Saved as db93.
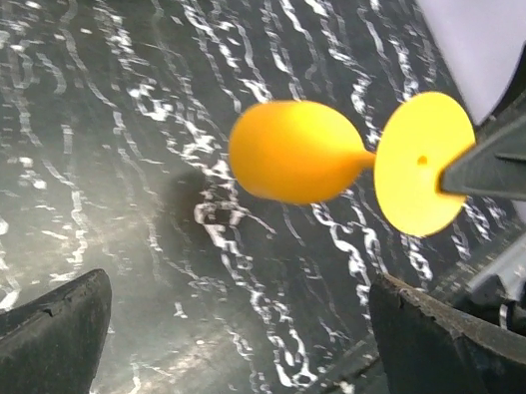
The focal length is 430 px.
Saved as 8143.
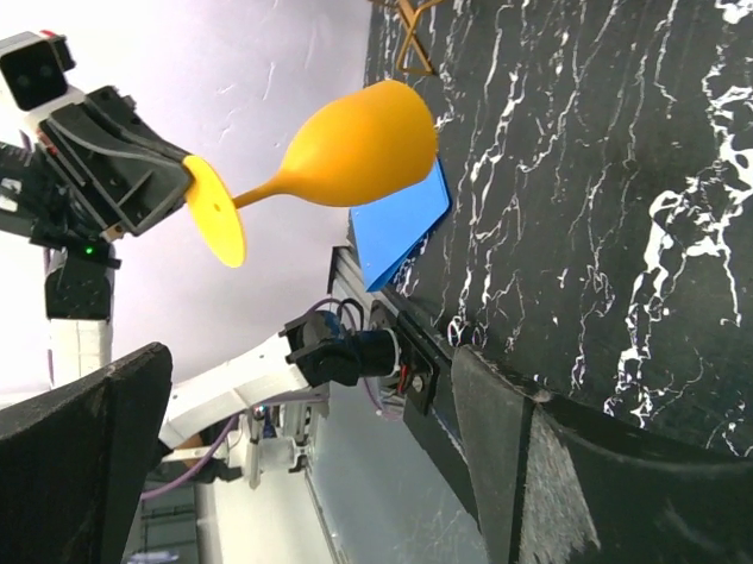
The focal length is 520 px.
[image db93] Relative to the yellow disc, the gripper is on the left.
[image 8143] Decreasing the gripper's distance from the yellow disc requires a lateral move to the left.
